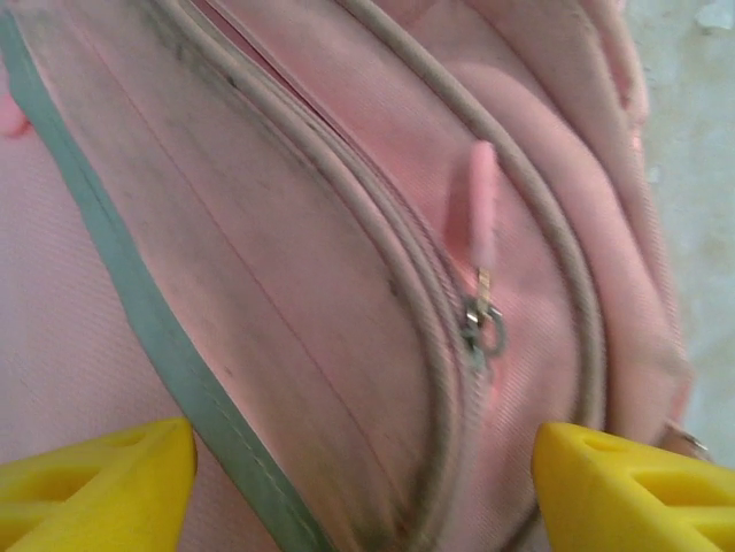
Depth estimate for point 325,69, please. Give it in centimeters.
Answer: 11.1 cm
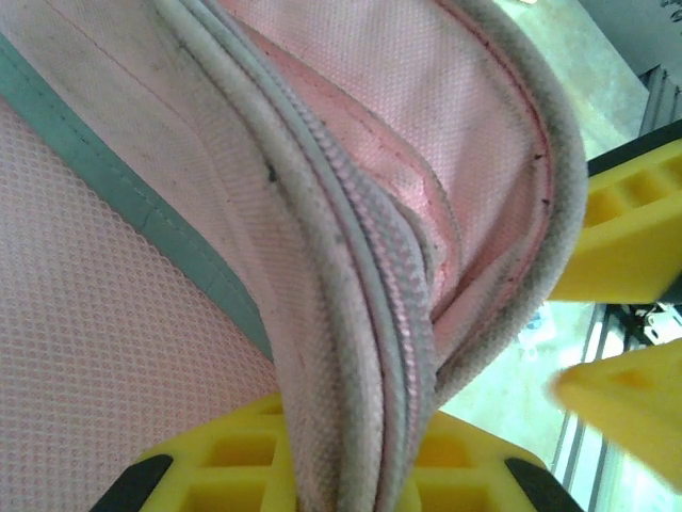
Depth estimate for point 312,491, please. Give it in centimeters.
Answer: 5.4 cm
